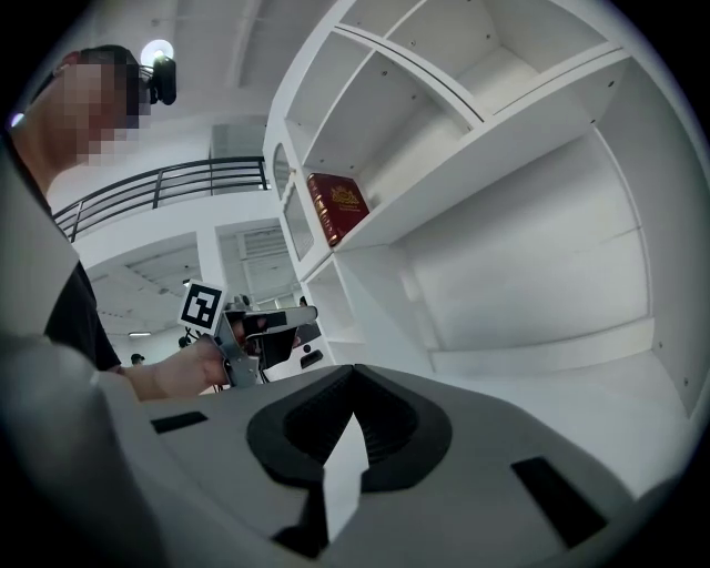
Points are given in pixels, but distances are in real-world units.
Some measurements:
distance the point at (x=421, y=347) to the point at (x=251, y=159) = 332.4 cm
distance the point at (x=337, y=260) to the point at (x=302, y=359) = 81.5 cm
distance the point at (x=242, y=379) to the point at (x=407, y=345) = 45.7 cm
the point at (x=251, y=159) distance from viewpoint = 211.1 cm
